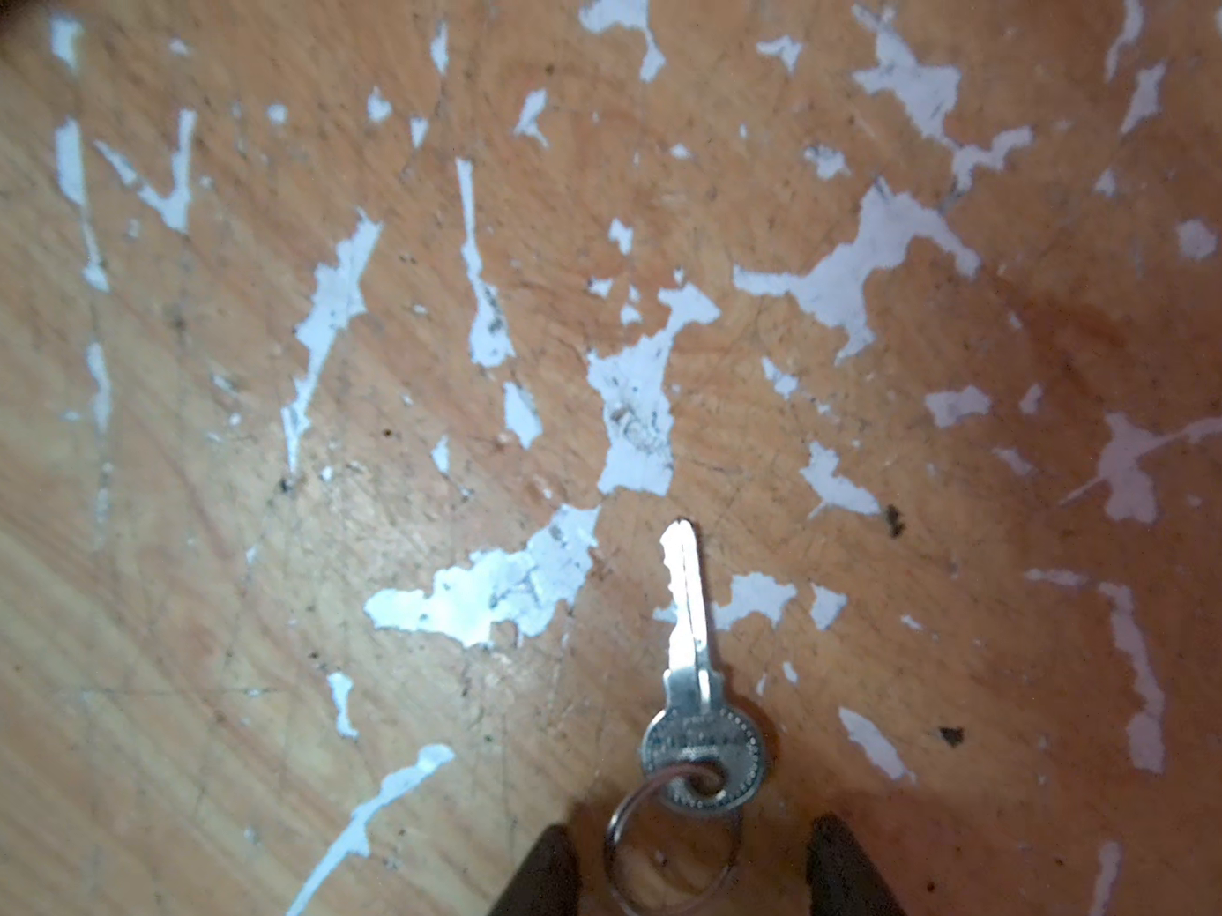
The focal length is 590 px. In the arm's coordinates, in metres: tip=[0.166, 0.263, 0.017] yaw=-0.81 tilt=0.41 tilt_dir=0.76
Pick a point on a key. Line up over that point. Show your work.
Key: pixel (698, 705)
Going straight down, the gripper lands at: (687, 832)
Error right in the image ≈ 0.002 m
Error up in the image ≈ 0.021 m
Image right, in the arm's axes = (cos(yaw), sin(yaw)) = (cos(-0.81), sin(-0.81)) = (0.689, -0.724)
Image up, in the arm's axes = (-sin(yaw), cos(yaw)) = (0.724, 0.689)
Move = error right × image right + error up × image up = 0.002 × (0.689, -0.724) + 0.021 × (0.724, 0.689) = (0.017, 0.013) m
Goal = tip + move = (0.166, 0.263) + (0.017, 0.013) = (0.183, 0.276) m
Length of the move = √(0.017² + 0.013²) = 0.021 m
Already lined up (within 0.02 m)? 0.021 ≥ 0.02, so no
